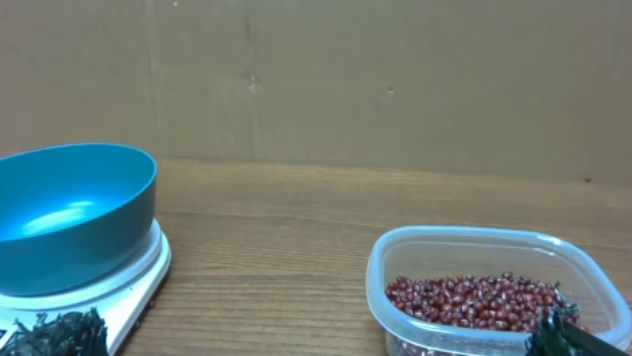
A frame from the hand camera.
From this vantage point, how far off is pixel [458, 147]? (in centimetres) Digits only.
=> 60.4
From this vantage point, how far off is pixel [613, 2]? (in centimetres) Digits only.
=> 50.5
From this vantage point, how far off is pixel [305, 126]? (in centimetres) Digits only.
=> 62.1
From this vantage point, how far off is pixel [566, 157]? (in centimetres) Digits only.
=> 58.7
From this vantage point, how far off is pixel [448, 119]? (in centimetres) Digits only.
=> 58.9
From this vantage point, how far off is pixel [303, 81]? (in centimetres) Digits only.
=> 59.5
